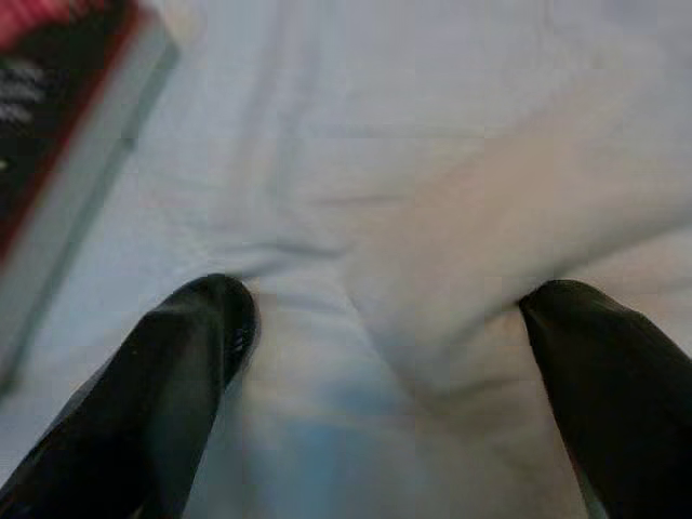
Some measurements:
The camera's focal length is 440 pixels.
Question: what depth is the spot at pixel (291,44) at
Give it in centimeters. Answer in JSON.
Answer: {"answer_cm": 11.9}

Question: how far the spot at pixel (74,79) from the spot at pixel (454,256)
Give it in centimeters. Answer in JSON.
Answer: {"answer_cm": 9.9}

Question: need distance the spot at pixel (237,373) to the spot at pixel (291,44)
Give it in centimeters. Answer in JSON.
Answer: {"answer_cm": 8.7}

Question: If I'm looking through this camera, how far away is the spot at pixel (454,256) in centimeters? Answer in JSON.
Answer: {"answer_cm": 9.2}

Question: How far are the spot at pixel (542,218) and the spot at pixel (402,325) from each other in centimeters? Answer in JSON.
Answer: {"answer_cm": 3.6}

